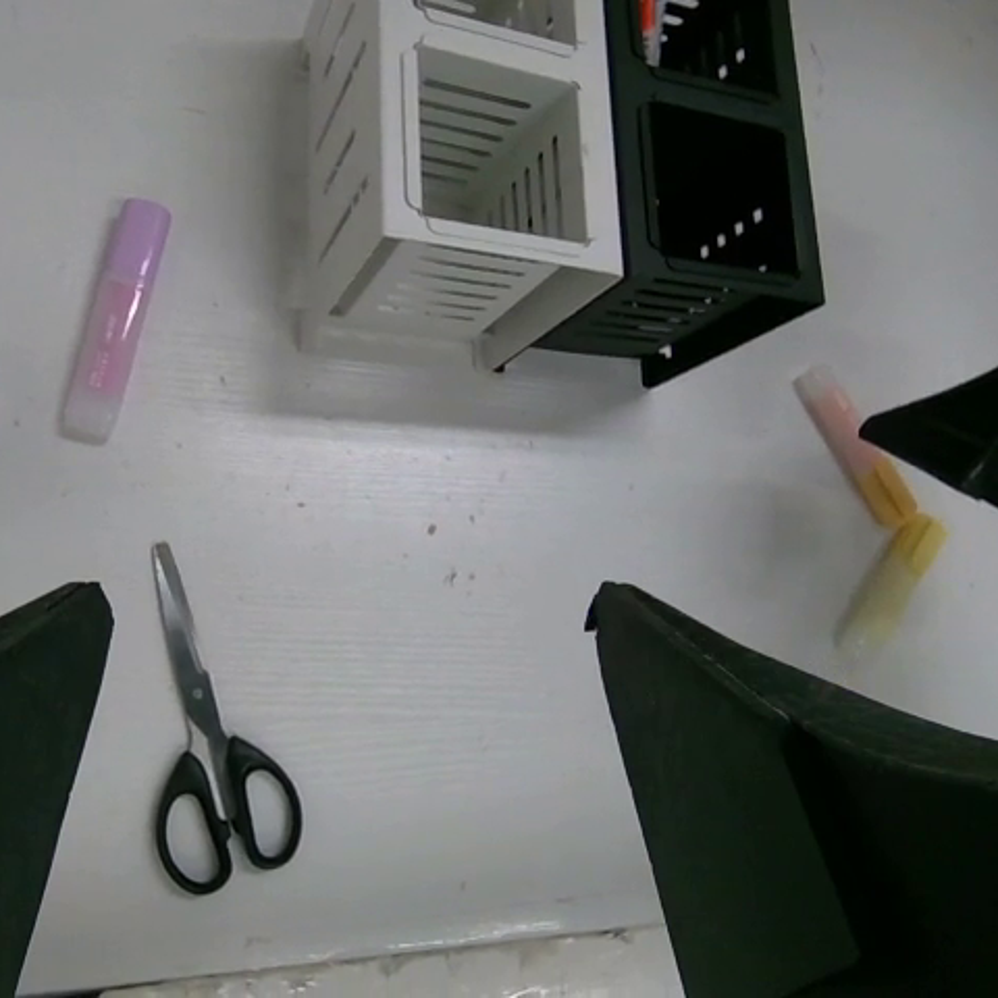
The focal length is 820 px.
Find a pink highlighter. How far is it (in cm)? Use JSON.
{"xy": [138, 240], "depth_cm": 38.8}
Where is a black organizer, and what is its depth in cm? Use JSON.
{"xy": [705, 104], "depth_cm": 36.5}
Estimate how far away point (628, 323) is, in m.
0.415
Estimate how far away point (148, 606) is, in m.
0.377
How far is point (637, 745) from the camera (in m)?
0.128
